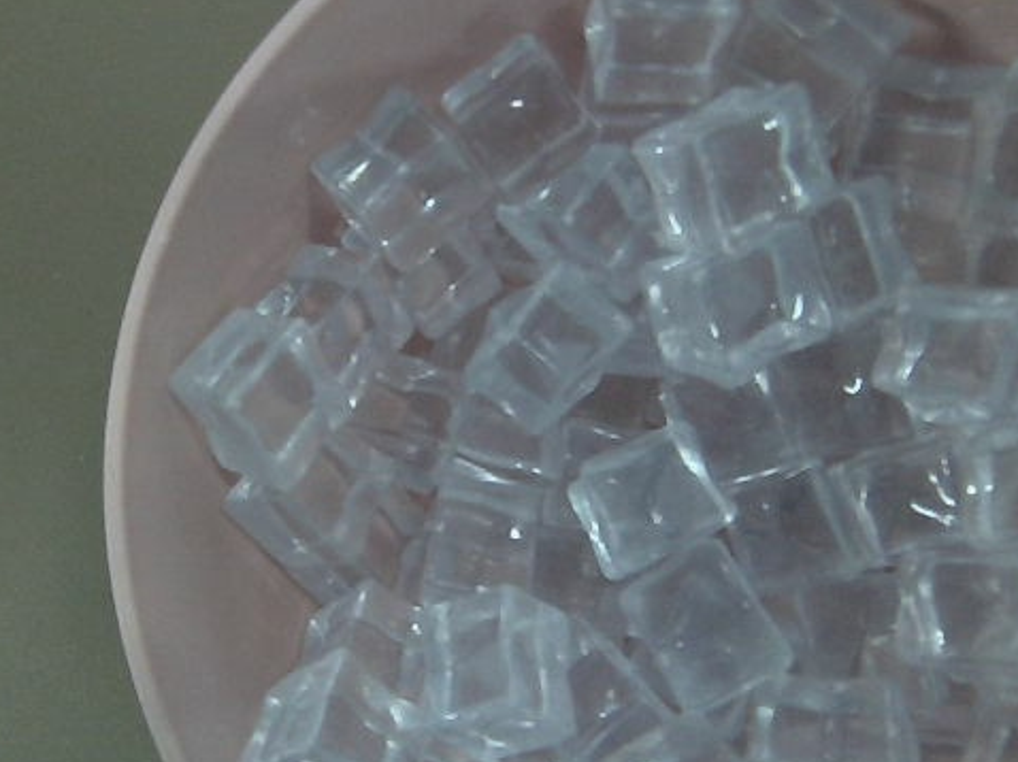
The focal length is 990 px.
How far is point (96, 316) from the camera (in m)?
0.28
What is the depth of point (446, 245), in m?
0.19
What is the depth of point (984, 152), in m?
0.17
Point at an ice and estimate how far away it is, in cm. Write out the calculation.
Position in the image: (642, 501)
Edges: (587, 529), (703, 471)
Size in pixels = √((703 − 587)² + (529 − 471)²) = 130 px
Real size ≈ 2.4 cm
Depth = focal length × real size / size in pixels = 990 × 2.4 / 130 = 18.3 cm
